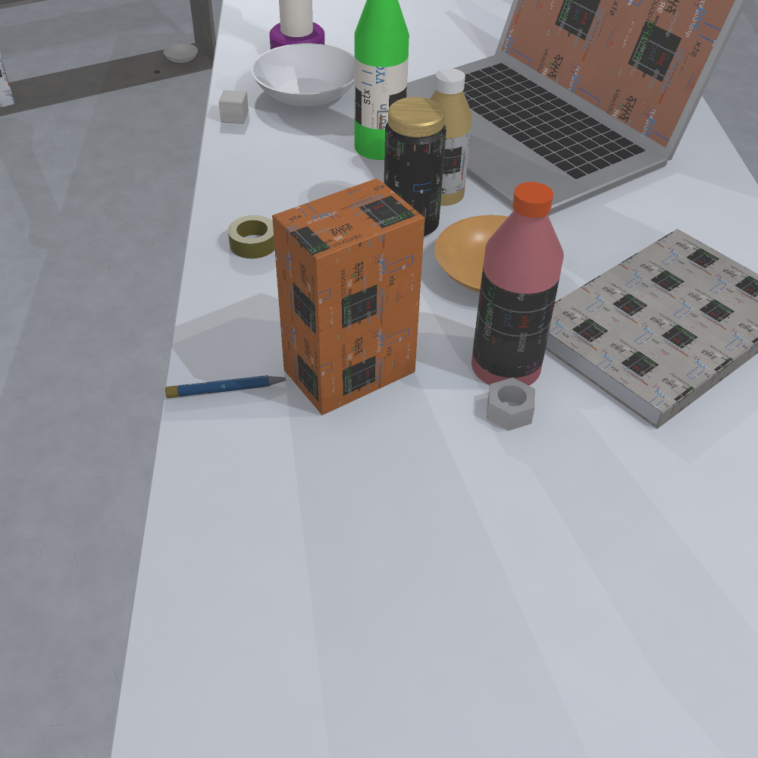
the cube @ (233, 106) z-depth:
111.9 centimetres
camera range to the bowl @ (305, 73):
121.5 centimetres
the bottle @ (518, 290) z-depth:
73.8 centimetres
